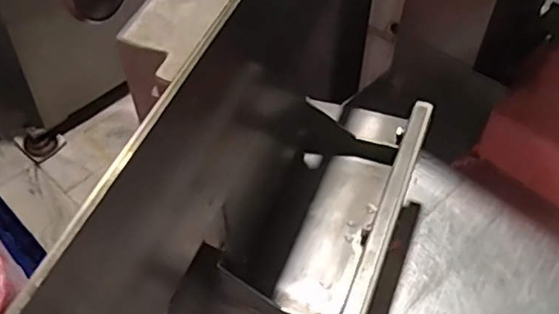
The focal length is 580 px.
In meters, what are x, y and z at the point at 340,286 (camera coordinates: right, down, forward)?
(0.057, 0.127, 0.580)

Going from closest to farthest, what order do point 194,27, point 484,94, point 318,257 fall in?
point 194,27 < point 318,257 < point 484,94

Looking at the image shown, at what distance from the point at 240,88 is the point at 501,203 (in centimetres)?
36.6

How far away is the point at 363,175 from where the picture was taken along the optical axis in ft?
2.18

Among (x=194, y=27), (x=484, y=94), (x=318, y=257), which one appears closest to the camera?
(x=194, y=27)

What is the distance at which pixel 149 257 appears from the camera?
595 mm

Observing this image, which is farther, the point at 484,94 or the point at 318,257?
the point at 484,94

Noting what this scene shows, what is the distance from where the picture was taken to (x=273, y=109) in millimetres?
704

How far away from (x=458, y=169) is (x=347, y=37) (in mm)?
248

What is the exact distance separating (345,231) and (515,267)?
0.781ft

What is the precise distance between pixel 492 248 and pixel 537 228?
0.219 ft

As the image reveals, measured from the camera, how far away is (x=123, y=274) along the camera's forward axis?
56.9cm

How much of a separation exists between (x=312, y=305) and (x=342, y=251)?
0.07 metres

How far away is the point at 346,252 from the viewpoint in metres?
0.60

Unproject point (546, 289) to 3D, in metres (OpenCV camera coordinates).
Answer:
(0.299, 0.150, 0.705)

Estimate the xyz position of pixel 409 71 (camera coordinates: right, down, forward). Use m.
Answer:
(0.177, -0.118, 0.837)

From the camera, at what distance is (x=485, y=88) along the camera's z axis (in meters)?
0.81

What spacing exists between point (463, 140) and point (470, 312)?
254 mm

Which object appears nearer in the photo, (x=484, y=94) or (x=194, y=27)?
(x=194, y=27)

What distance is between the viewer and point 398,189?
61.4cm

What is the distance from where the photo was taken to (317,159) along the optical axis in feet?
2.22

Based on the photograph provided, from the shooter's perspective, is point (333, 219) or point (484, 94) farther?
point (484, 94)

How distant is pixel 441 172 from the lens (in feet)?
2.62
